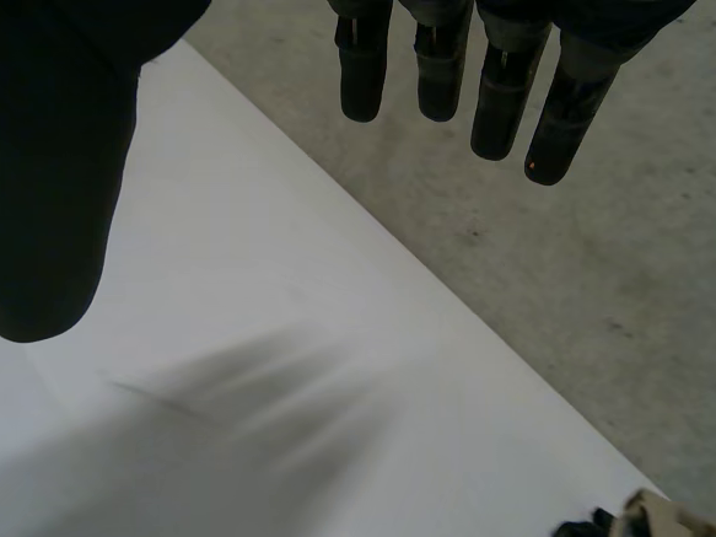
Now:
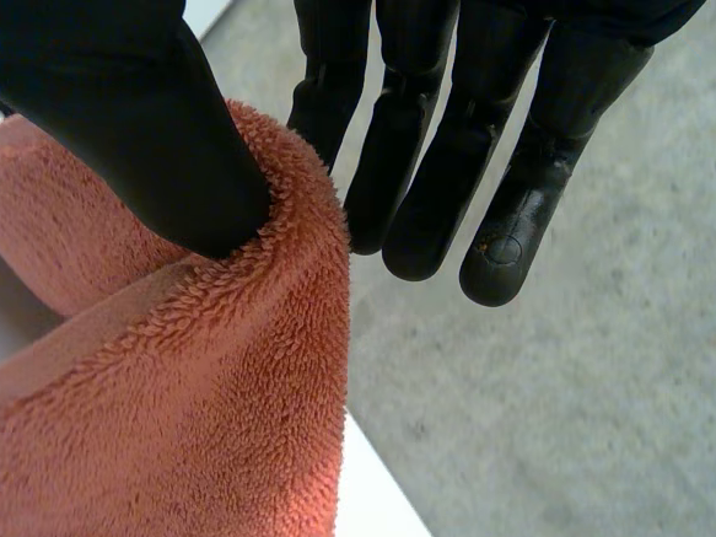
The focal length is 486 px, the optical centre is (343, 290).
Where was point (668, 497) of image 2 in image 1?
out of view
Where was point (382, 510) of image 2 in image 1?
[449, 310]
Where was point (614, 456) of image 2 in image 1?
[692, 206]
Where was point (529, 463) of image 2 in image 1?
[598, 239]
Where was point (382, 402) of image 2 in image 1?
[428, 217]
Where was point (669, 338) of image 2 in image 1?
out of view
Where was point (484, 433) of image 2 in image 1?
[543, 219]
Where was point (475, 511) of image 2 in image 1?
[545, 303]
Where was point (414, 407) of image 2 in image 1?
[463, 213]
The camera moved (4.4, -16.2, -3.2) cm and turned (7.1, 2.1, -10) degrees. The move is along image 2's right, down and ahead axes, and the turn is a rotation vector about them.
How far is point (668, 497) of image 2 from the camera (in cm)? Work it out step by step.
Same point in image 1: out of view, so can't triangulate
Depth ~ 55.7 cm
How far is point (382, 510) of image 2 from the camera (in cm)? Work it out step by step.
Same point in image 1: (449, 310)
Lens distortion: small
Corrected for the turn = (449, 310) rotated by (-7.1, -2.1, 10) degrees = (422, 387)
Disparity in y = 387 - 510 = -123 px
Pixels from centre = 387 - 290 = 97 px
Depth = (focal length * move down - pixels from centre * move ahead) / disparity = (486 * (-16.2) - 97 * (-3.2)) / (-123) = (-7873.2 - (-310.4)) / (-123) = -7562.8 / (-123) = 61.5 cm
